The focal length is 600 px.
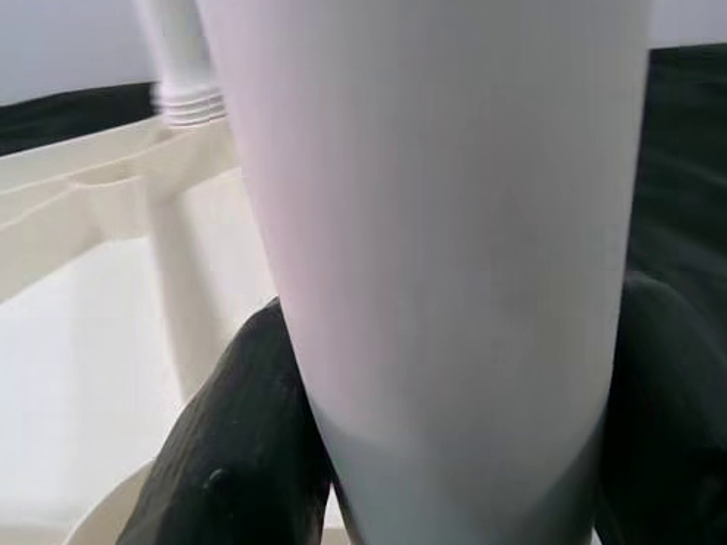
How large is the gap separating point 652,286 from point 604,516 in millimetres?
29

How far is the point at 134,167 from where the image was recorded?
0.334 metres

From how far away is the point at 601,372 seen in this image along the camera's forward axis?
6.0 cm

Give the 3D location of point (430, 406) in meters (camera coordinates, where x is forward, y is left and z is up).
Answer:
(0.056, -0.006, -0.013)

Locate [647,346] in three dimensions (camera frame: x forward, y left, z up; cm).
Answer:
(6.2, -3.0, -0.8)

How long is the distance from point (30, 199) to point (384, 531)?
31.2 cm

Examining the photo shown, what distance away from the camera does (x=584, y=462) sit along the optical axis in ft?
0.209

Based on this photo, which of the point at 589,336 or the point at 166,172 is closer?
the point at 589,336

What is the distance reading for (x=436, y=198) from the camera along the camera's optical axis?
50mm

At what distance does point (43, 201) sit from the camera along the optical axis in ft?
1.048

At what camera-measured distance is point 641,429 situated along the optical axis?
0.198 ft

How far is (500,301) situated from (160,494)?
37mm

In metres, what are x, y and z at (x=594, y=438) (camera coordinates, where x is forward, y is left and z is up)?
(0.063, -0.025, -0.018)

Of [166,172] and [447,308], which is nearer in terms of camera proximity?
[447,308]

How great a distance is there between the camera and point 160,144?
340 millimetres

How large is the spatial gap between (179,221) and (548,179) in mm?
305

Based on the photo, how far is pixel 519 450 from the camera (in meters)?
0.058

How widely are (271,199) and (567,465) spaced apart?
1.60 inches

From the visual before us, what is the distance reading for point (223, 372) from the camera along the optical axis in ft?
0.227
